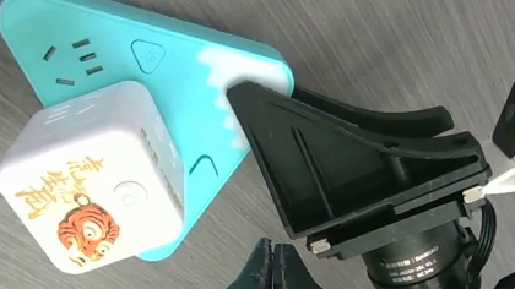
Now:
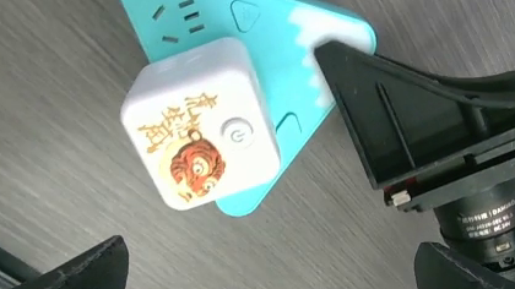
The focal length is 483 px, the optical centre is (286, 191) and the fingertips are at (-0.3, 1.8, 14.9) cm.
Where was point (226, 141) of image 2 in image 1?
[118, 205]
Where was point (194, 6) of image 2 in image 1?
[90, 47]
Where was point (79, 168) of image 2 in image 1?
out of view
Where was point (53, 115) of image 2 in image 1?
out of view
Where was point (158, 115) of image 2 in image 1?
[38, 180]
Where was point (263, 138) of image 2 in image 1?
[160, 199]
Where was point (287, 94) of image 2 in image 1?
[200, 137]
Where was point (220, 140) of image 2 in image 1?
[110, 204]
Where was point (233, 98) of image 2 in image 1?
[121, 161]
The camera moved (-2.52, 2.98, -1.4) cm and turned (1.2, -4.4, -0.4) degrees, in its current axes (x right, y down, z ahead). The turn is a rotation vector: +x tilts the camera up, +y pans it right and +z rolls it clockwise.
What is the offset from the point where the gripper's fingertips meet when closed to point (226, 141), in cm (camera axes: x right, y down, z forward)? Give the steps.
In image 1: (118, 205)
Lens distortion: small
With the camera's turn undone = (118, 205) rotated by (-1.2, 4.4, 0.4) degrees = (158, 214)
Shift in y = 214 - 141 = 73 px
Pixels from centre = 214 - 191 = 23 px
Depth = (focal length × move down - pixels from centre × move ahead) / shift = (483 × 2.98 - 23 × (-1.4)) / 73 = (1439.34 - (-32.2)) / 73 = 1471.54 / 73 = 20.2 cm
Right of the camera = (x - centre x) × depth / focal length = (226 - 286) × 20.2 / 483 = -2.5 cm
Down from the camera = (y - centre y) × depth / focal length = (141 - 191) × 20.2 / 483 = -2.1 cm
From the fingertips = (right, down, depth) - fingertips = (-2.5, -2.1, 20.2) - (-0.3, 1.8, 14.9) = (-2.2, -3.9, 5.3) cm
Is that point where the fingertips would close? no
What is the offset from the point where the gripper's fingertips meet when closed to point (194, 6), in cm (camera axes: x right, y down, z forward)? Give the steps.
In image 1: (90, 47)
Lens distortion: small
With the camera's turn undone = (90, 47) rotated by (-1.2, 4.4, 0.4) degrees = (134, 61)
Shift in x = 134 - 194 = -60 px
Pixels from centre = 134 - 286 = -152 px
Depth = (focal length × move right - pixels from centre × move ahead) / shift = (483 × (-2.52) - (-152) × (-1.4)) / (-60) = (-1217.16 - 212.8) / (-60) = -1429.96 / (-60) = 23.8 cm
Right of the camera = (x - centre x) × depth / focal length = (194 - 286) × 23.8 / 483 = -4.5 cm
Down from the camera = (y - centre y) × depth / focal length = (6 - 191) × 23.8 / 483 = -9.1 cm
From the fingertips = (right, down, depth) - fingertips = (-4.5, -9.1, 23.8) - (-0.3, 1.8, 14.9) = (-4.2, -10.9, 8.9) cm
Is that point where the fingertips would close? no
